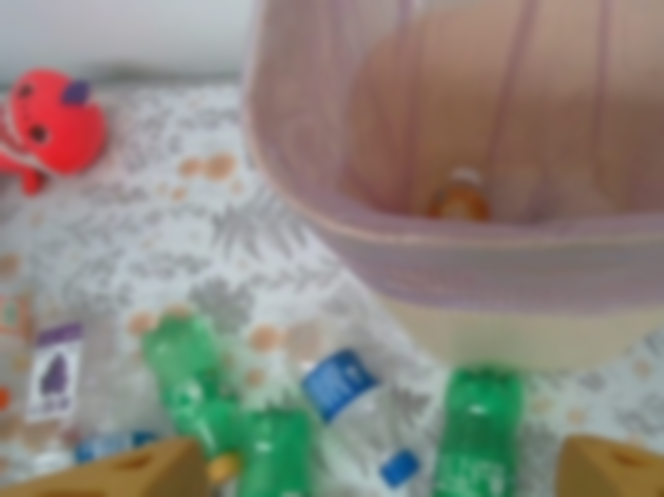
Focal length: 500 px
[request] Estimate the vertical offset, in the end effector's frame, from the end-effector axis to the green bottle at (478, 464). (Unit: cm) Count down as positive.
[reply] 20.8
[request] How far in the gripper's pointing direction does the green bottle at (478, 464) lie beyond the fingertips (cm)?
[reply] 19.5
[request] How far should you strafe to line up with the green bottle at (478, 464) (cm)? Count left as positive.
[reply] -7.2
